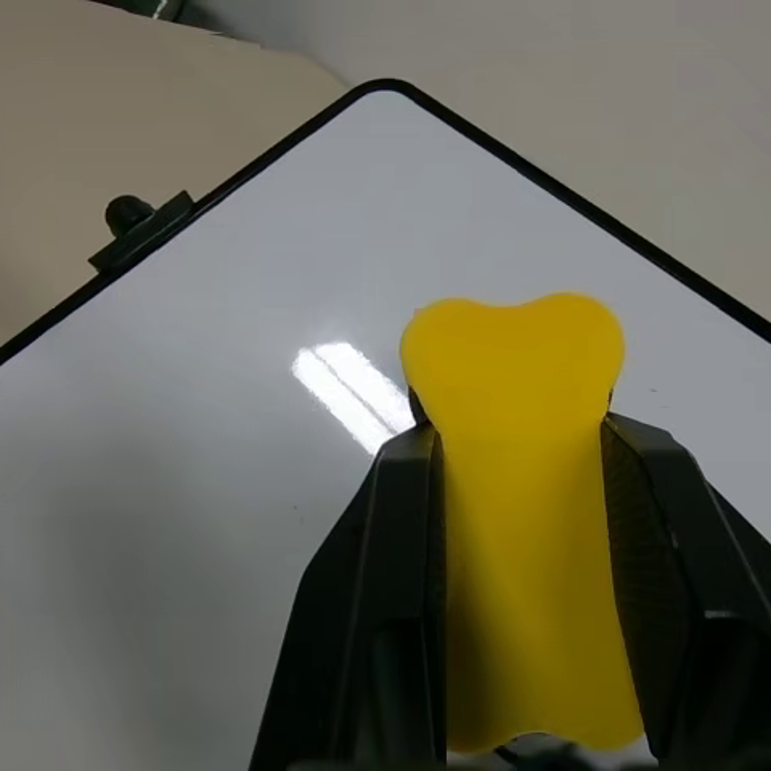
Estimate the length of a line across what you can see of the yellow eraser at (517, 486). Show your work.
Actual size ≈ 6.4 cm
Endpoints: (509, 306), (530, 731)
Size in the image = sqrt((530 - 509)^2 + (731 - 306)^2) = 426 px
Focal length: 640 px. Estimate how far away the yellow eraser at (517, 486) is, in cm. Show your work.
Depth = focal length * actual size / size in the image = 640 * 6.4 / 426 = 9.6 cm
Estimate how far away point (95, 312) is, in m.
0.165
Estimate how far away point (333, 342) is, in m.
0.162
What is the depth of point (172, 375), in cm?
15.9
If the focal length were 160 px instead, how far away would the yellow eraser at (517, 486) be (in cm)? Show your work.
Depth = focal length * actual size / size in the image = 160 * 6.4 / 426 = 2.4 cm
